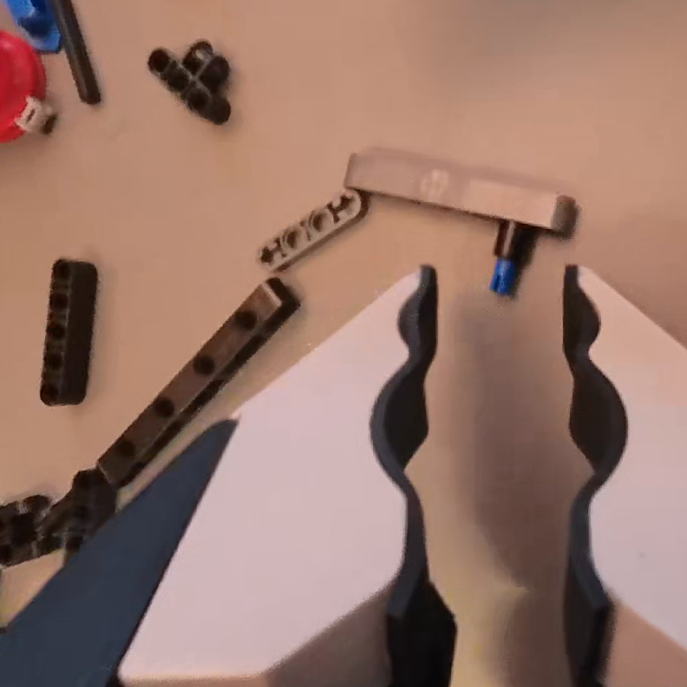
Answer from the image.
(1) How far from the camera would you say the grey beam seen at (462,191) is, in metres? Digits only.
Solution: 0.157
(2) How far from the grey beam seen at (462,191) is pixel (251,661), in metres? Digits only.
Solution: 0.116
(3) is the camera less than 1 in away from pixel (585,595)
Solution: no
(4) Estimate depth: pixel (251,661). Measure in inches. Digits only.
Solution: 2.7
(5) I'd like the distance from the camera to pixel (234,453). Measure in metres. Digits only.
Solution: 0.093
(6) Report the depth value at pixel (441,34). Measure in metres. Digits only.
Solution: 0.166
